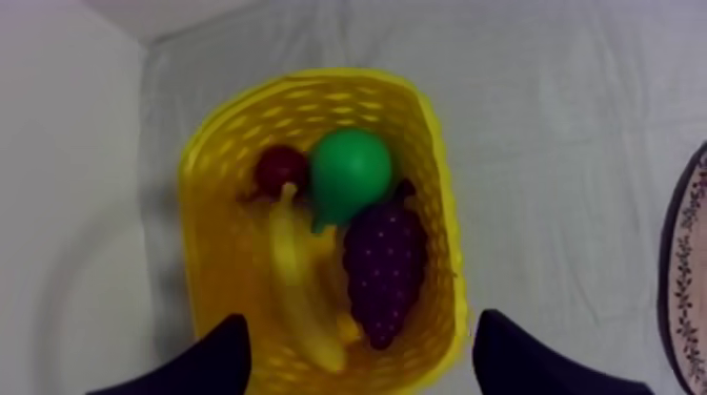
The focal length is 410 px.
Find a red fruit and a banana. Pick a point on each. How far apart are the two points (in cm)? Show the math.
Red fruit: at (283, 166), depth ≈ 33.2 cm
Banana: at (310, 318), depth ≈ 33.7 cm
Gap across the image ≈ 13.1 cm
Depth gap = 33.7 - 33.2 = 0.5 cm
Straight-line distance = √(gap across the image² + depth gap²) = √(13.1² + 0.5²) = 13.1 cm
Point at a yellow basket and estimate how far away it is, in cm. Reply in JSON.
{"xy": [318, 100], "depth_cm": 29.4}
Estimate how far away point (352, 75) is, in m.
0.27
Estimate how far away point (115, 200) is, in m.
0.36
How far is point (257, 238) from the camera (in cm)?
34.7
